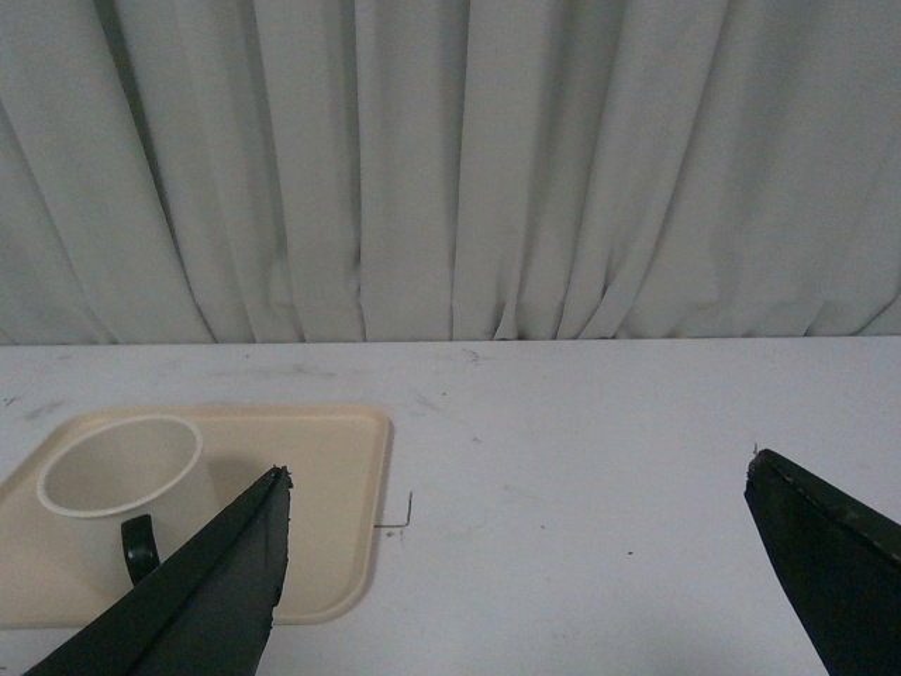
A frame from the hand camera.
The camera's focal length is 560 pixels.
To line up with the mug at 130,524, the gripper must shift left.
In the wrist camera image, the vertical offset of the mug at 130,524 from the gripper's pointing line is 0.183 meters down.
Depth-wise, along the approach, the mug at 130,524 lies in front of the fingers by 0.151 meters.
